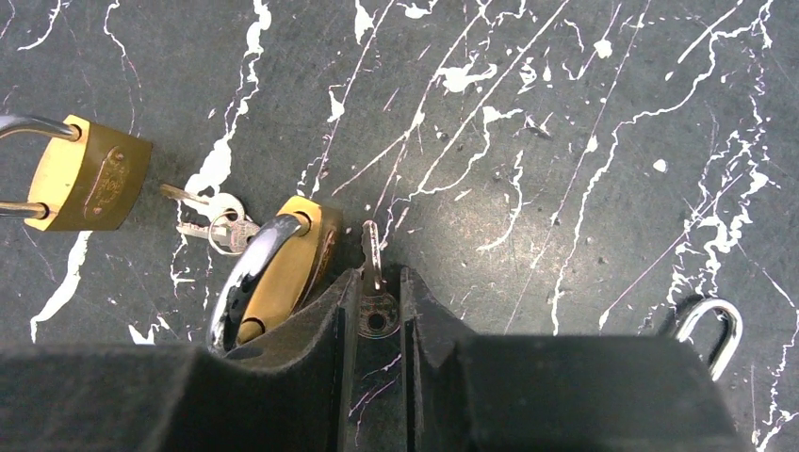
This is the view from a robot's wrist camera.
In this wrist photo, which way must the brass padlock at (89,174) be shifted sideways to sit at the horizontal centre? right
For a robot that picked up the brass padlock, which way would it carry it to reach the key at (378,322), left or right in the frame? right
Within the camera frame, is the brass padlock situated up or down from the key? up
